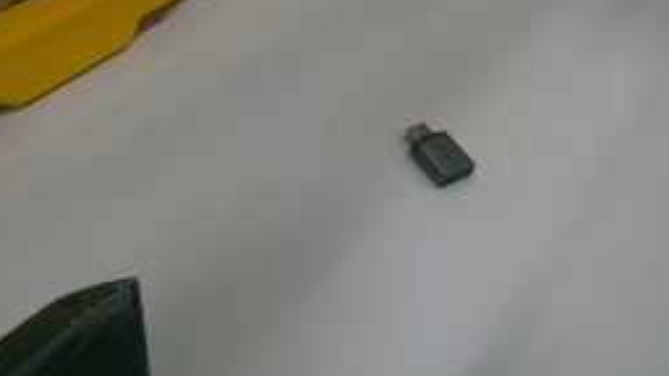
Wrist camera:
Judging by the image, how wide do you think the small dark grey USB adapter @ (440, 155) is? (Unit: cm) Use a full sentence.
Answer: The real width of the small dark grey USB adapter @ (440, 155) is roughly 1.5 cm.
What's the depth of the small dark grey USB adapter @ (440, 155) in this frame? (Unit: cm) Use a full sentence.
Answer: The distance between the lens and the small dark grey USB adapter @ (440, 155) is 19.8 cm.
